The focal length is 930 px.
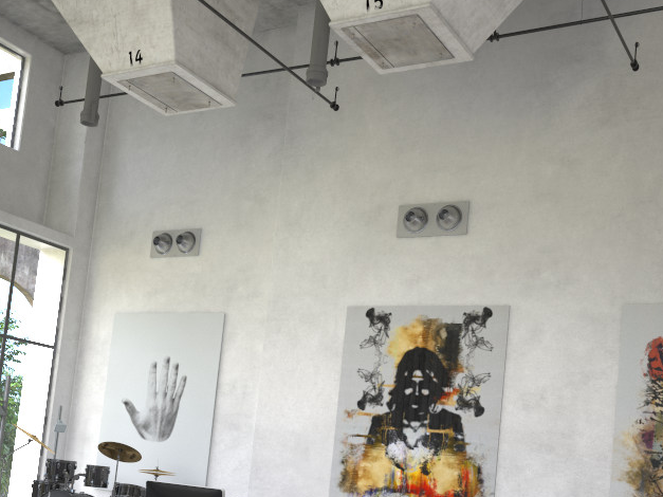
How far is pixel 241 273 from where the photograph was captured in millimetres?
14817

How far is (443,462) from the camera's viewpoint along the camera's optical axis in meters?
11.9

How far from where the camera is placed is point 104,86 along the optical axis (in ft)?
56.2

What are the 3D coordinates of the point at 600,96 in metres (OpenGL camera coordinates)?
(3.36, 1.86, -12.23)

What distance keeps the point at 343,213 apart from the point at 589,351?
4.12 meters

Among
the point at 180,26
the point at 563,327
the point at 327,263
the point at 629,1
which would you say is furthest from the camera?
the point at 327,263

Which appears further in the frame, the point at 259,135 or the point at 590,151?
the point at 259,135

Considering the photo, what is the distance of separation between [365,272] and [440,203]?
140cm

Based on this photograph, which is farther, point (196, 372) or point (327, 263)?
point (196, 372)

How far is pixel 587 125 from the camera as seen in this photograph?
1221cm

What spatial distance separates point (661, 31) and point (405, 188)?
3689mm

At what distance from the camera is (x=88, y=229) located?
16.5 meters

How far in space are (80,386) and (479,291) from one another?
7.49 meters

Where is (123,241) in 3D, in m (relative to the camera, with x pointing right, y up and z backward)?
(-3.63, 0.12, -16.24)

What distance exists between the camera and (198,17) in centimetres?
1105

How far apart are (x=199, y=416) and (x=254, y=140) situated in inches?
179

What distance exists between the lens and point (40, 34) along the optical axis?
54.8 ft

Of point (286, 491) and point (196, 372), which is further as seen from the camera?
point (196, 372)

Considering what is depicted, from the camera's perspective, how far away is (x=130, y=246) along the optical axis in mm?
16128

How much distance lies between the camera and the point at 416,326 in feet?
41.3

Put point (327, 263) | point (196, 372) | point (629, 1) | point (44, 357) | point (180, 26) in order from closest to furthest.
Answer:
point (180, 26) < point (629, 1) < point (327, 263) < point (196, 372) < point (44, 357)

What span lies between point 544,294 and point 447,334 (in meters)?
1.34

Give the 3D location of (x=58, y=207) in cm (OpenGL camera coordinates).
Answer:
(-485, 72, -1659)
